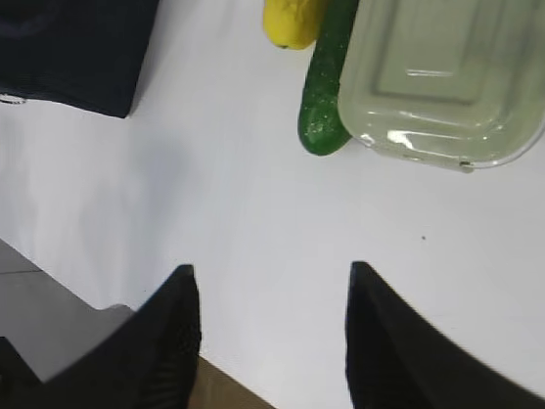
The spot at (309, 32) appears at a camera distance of 318mm.
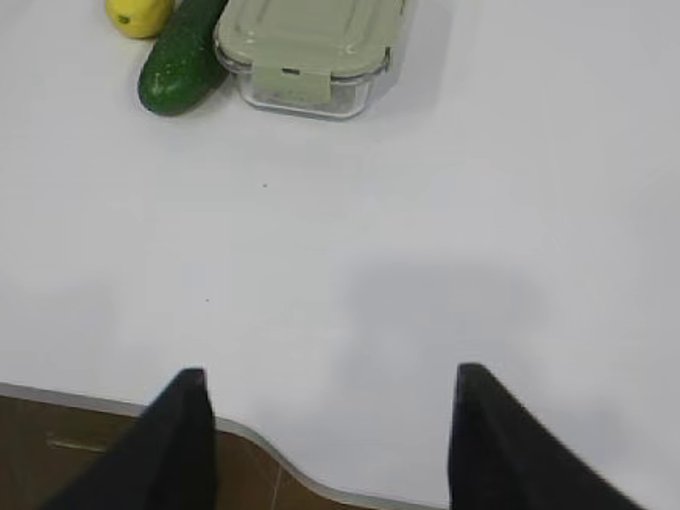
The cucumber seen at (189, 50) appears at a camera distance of 469mm.
